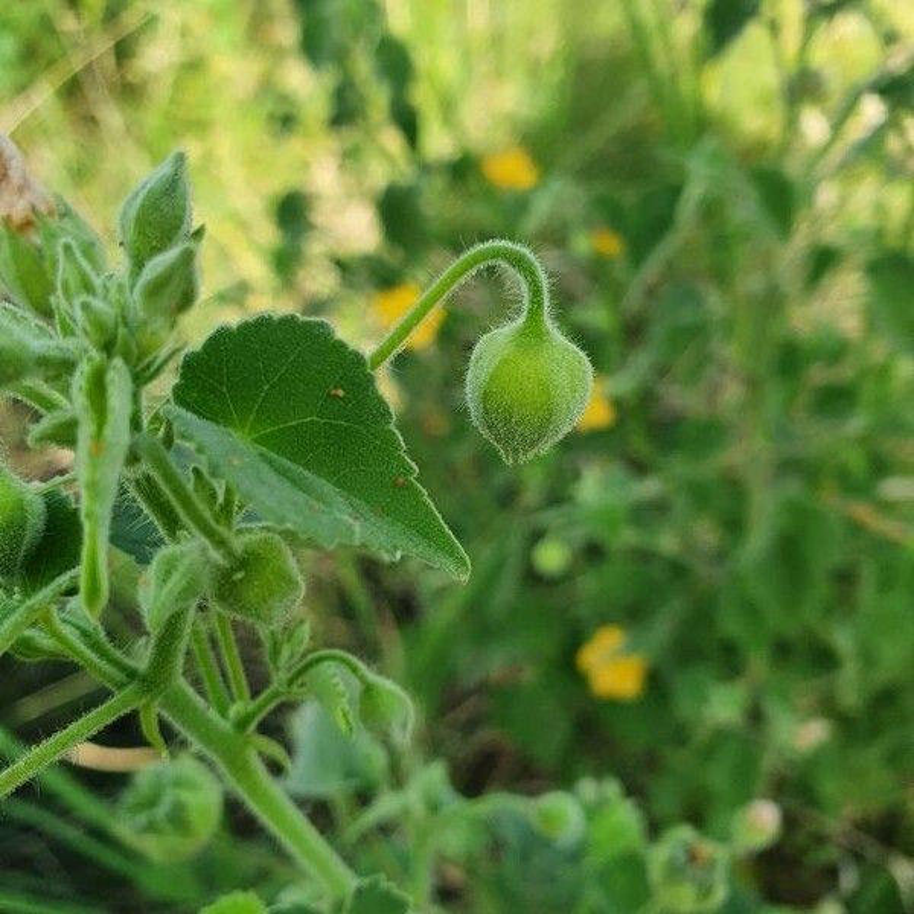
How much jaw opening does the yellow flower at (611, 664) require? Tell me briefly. Around 16 mm across.
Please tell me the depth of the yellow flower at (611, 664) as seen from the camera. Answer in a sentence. I'd estimate 479 mm.
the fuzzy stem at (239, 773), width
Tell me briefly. Just about 5 mm.
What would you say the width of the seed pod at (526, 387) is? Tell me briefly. Roughly 13 mm.
